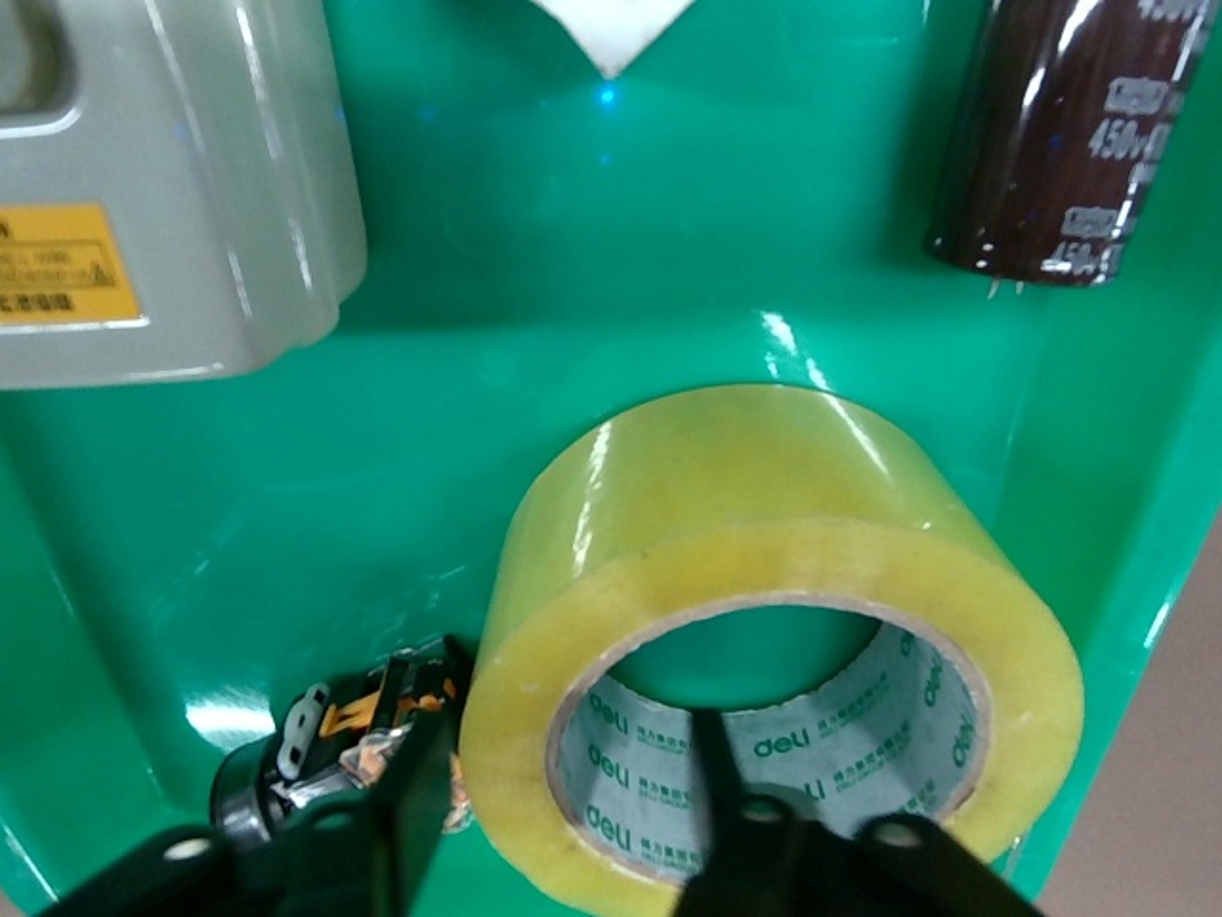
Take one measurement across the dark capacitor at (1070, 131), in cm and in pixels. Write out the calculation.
Real span ~ 2.7 cm
Endpoints: (966, 102), (1161, 157)
Apparent span = sqrt((1161 - 966)**2 + (157 - 102)**2) = 203 px
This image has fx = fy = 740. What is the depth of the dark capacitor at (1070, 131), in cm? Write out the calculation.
Distance from the camera = focal length * real span / apparent span = 740 * 2.7 / 203 = 9.8 cm
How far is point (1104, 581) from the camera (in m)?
0.143
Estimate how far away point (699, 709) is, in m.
0.193
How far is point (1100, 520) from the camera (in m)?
0.141
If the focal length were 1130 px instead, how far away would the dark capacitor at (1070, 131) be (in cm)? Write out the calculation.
Distance from the camera = focal length * real span / apparent span = 1130 * 2.7 / 203 = 15.0 cm
